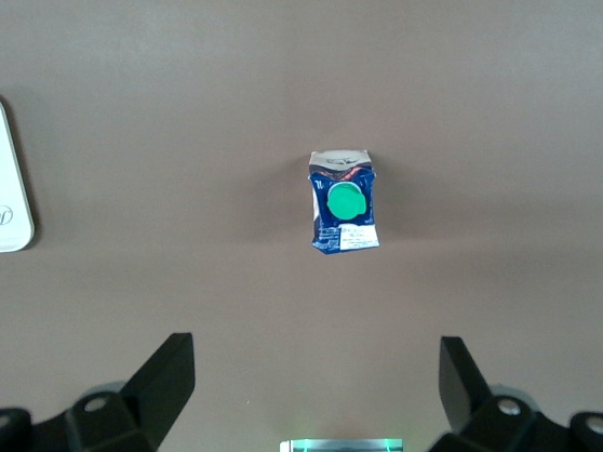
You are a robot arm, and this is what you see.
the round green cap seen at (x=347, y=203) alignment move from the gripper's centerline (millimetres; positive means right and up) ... +12, +26
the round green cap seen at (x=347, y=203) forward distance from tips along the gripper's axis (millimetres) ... 219
